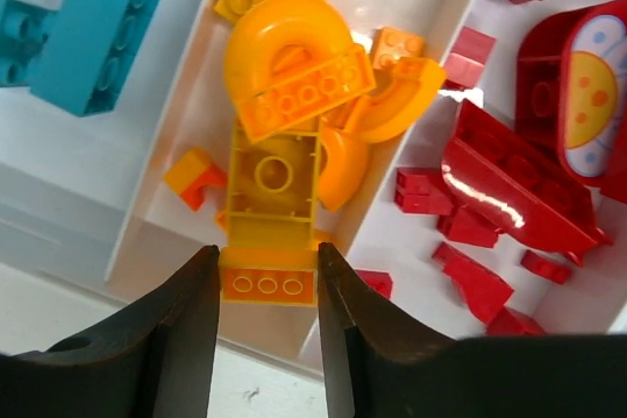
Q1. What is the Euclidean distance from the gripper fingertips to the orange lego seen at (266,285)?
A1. 1.0 cm

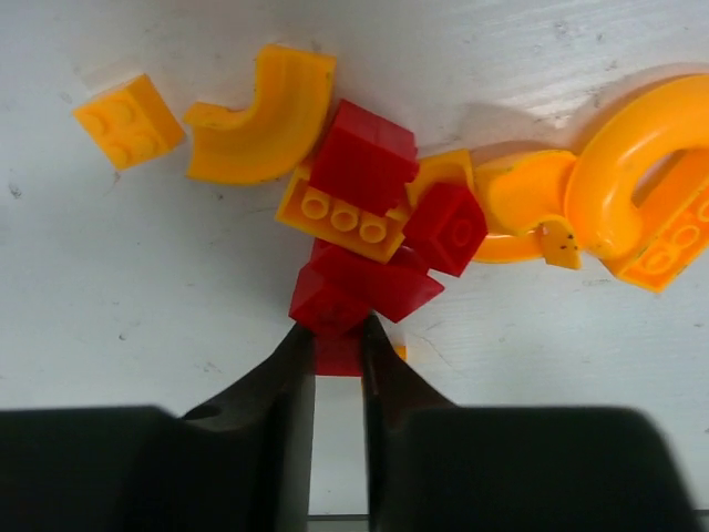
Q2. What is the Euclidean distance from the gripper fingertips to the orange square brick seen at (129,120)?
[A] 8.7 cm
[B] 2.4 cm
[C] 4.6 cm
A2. A

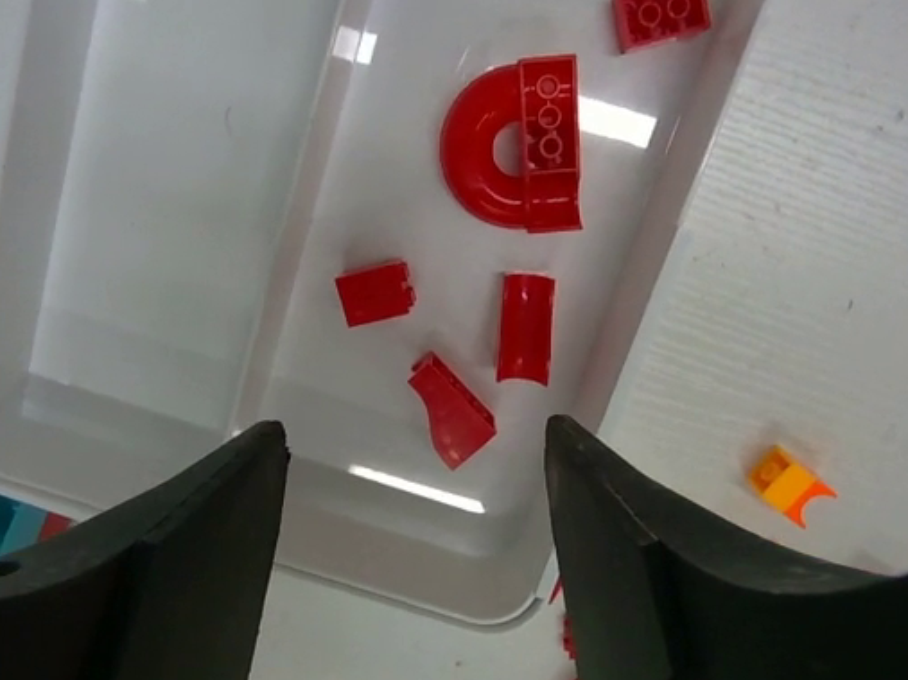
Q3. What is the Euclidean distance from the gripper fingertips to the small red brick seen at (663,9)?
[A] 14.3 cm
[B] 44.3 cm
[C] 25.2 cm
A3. A

